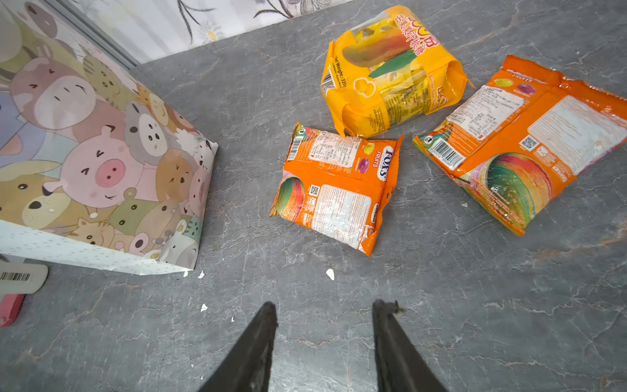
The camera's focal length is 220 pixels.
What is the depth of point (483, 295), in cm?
20.5
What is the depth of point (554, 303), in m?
0.188
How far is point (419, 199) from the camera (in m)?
0.255
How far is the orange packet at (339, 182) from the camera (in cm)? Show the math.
Actual span ≈ 14.0 cm
Edges: (284, 166), (391, 197)
Span in the image = sqrt((391 - 284)^2 + (197 - 166)^2) = 111 px
Depth = focal length * actual span / span in the image = 220 * 14.0 / 111 = 27.7 cm
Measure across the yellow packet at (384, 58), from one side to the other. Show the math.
Actual span ≈ 14.2 cm
Edges: (369, 20), (408, 119)
Span in the image = sqrt((408 - 369)^2 + (119 - 20)^2) = 106 px
